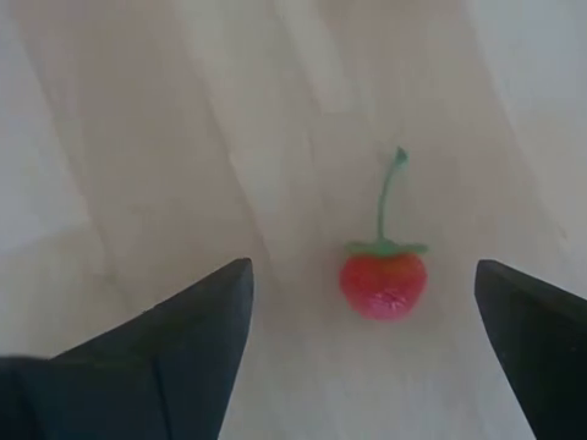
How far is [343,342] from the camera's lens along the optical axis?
132 millimetres

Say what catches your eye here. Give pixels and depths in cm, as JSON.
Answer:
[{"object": "green stem", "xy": [382, 247], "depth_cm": 13.1}]

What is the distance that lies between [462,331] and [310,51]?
0.109m

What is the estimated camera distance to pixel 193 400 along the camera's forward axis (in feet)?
0.252

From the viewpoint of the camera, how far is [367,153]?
0.134 metres

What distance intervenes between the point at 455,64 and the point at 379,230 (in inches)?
2.55

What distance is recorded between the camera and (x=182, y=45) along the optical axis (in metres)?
0.132

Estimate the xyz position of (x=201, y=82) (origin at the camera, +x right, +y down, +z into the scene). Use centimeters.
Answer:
(-3.0, -4.5, 13.2)

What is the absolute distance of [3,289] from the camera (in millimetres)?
128

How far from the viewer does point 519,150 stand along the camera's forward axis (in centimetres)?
13.6

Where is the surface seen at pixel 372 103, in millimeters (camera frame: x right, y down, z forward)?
(27, -40, 134)

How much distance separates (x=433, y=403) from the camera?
132 millimetres

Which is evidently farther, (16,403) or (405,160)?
(405,160)

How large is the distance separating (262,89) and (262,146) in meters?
0.019

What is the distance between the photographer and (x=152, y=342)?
2.55 inches

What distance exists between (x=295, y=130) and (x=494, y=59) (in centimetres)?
7.6

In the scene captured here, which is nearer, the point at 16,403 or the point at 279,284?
the point at 16,403
